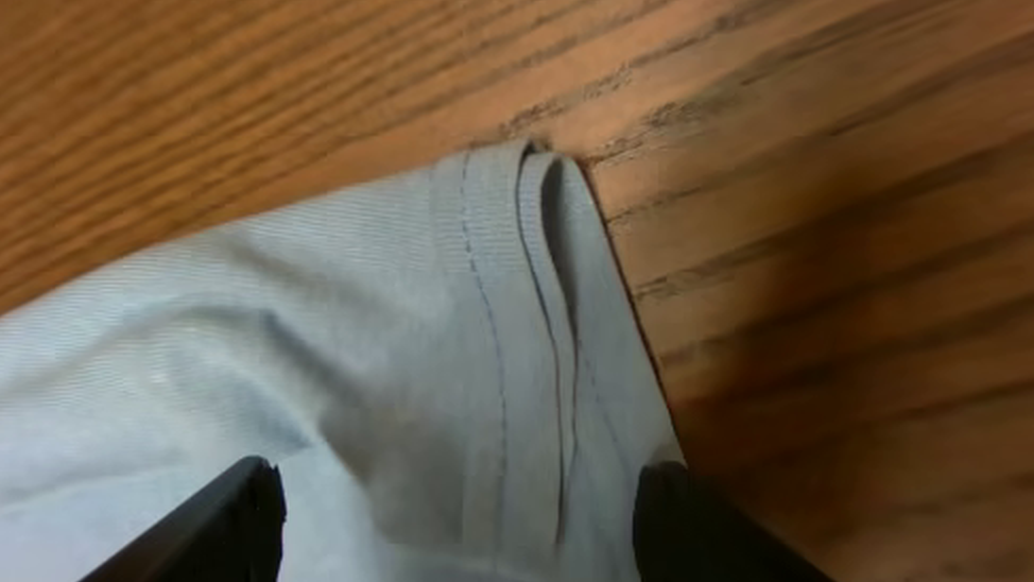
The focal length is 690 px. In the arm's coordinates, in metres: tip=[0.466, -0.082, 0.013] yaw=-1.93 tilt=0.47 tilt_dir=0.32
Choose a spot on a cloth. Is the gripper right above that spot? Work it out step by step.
Cloth: at (381, 338)
Where the gripper would land: (494, 445)
Offset right in the picture ≈ -0.020 m
Offset up in the picture ≈ 0.017 m
Picture right, in the arm's axes = (cos(yaw), sin(yaw)) = (cos(-1.93), sin(-1.93)) = (-0.352, -0.936)
Picture up, in the arm's axes = (-sin(yaw), cos(yaw)) = (0.936, -0.352)
Move = offset right × picture right + offset up × picture up = -0.020 × (-0.352, -0.936) + 0.017 × (0.936, -0.352) = (0.023, 0.013) m
Goal = tip + move = (0.466, -0.082) + (0.023, 0.013) = (0.489, -0.069) m
Distance to move = √(0.023² + 0.013²) = 0.026 m
Lined up (within 0.02 m)? 0.026 ≥ 0.02, so no
